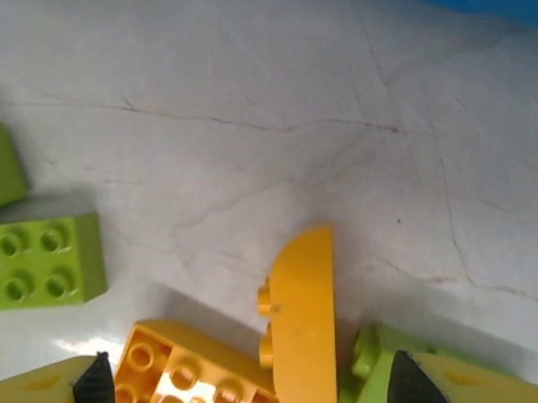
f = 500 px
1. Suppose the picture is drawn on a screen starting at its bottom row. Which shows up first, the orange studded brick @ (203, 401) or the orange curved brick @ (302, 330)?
The orange studded brick.
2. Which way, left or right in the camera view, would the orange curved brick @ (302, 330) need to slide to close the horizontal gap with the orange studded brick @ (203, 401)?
Left.
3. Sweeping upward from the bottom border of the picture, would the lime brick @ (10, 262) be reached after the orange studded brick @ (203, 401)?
Yes.
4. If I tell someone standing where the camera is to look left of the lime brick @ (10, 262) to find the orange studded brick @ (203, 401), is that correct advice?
No.
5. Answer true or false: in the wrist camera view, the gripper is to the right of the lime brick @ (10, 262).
True.
